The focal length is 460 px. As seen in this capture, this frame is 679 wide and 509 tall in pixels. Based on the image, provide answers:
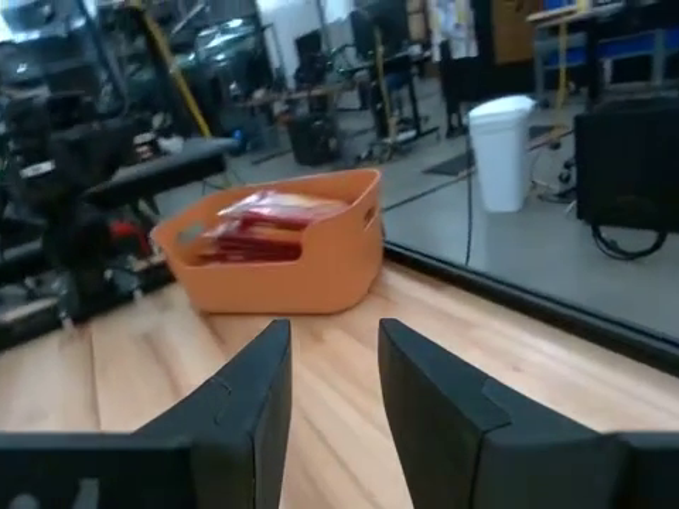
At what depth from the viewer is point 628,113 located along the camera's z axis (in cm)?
208.2

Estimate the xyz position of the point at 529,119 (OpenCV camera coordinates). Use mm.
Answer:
(1072, -766, 2702)

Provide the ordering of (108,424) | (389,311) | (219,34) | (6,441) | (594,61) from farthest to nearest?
(219,34) → (594,61) → (389,311) → (108,424) → (6,441)

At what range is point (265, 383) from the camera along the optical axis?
7.0 centimetres

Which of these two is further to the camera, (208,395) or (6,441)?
(208,395)

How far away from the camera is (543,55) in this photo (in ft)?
13.66

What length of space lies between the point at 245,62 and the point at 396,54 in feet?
5.44

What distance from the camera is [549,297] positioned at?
43.1 cm

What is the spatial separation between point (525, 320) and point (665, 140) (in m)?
2.04

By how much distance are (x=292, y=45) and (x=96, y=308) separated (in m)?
4.91

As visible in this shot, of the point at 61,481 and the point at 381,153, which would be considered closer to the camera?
the point at 61,481

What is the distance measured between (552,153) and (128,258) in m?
3.46

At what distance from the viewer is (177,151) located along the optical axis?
42.05 inches

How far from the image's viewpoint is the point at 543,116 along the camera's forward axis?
415.4cm

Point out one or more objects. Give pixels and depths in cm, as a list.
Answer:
- basket [328, 276]: 49.1 cm
- bags [265, 212]: 56.0 cm

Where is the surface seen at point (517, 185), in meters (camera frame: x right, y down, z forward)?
(1.028, -0.400, 2.777)

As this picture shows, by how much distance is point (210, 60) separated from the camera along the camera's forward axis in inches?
191.13

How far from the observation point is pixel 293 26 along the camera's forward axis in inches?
192.84
